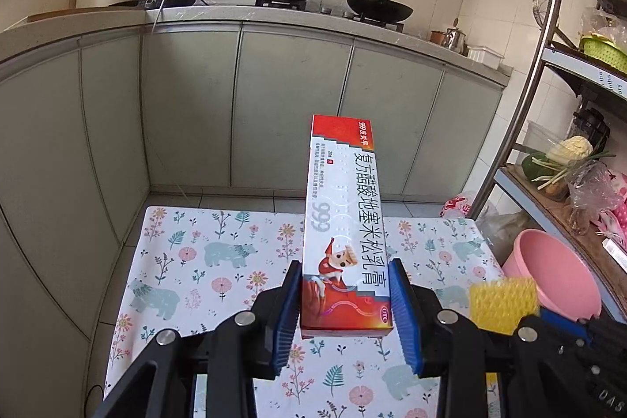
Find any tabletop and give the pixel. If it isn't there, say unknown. x=208, y=252
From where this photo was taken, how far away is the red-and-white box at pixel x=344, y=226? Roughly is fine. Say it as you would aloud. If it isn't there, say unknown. Thirteen centimetres
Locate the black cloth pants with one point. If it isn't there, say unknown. unknown
